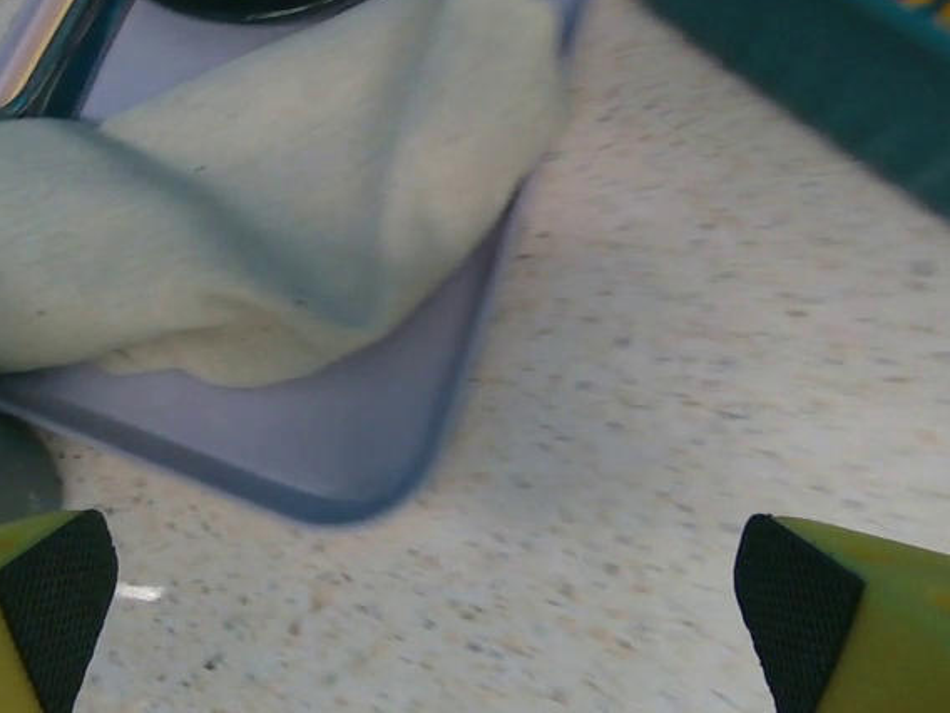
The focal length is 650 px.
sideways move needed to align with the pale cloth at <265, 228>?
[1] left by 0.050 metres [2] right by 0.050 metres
[1]
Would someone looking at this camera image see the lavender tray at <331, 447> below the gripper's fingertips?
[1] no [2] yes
[1]
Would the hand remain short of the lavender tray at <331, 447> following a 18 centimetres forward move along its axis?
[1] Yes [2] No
[2]
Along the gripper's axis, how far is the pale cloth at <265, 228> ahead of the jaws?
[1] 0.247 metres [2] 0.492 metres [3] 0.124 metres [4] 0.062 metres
[3]
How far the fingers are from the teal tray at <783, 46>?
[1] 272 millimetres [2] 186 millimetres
[2]
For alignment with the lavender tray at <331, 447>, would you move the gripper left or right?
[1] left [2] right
[1]
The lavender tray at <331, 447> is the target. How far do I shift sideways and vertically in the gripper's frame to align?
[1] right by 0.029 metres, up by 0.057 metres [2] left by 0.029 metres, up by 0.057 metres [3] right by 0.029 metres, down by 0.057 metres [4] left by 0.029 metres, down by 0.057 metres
[4]
